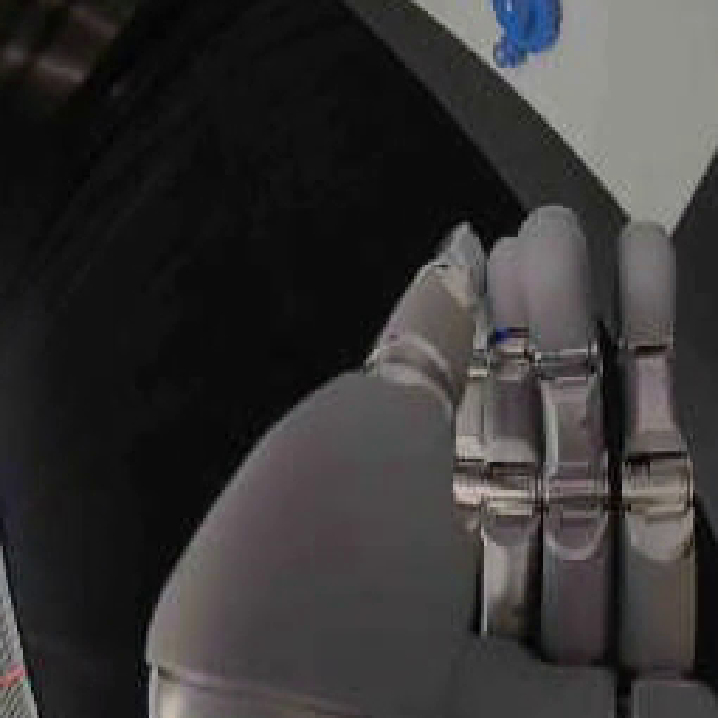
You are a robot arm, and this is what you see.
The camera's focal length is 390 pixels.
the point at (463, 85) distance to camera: 14.5 inches.
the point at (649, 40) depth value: 5.1 inches.
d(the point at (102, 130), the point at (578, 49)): 65.6 inches.
